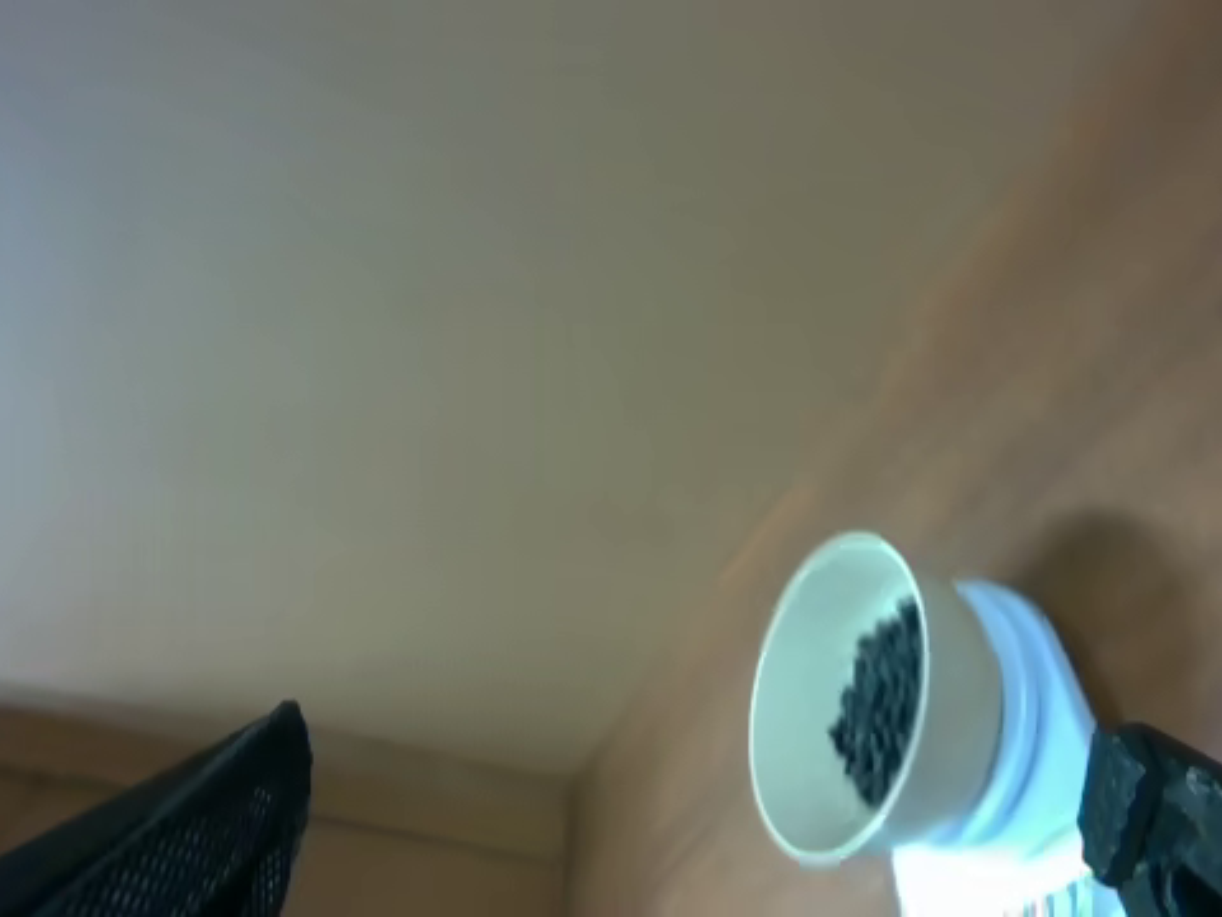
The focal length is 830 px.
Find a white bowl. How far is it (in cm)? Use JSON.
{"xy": [851, 584], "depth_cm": 49.1}
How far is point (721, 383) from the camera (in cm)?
70.7
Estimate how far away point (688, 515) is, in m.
0.813
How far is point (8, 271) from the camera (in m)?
0.593
